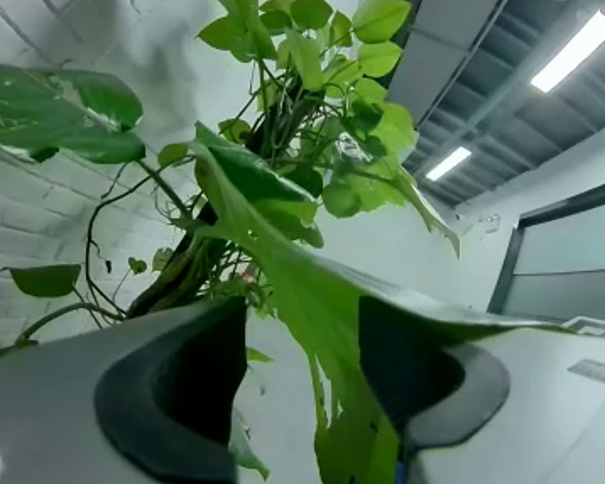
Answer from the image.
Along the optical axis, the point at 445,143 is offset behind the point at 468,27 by 192cm.
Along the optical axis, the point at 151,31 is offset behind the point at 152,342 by 30cm.
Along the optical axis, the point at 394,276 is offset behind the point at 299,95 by 358cm.
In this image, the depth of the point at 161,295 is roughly 43cm.
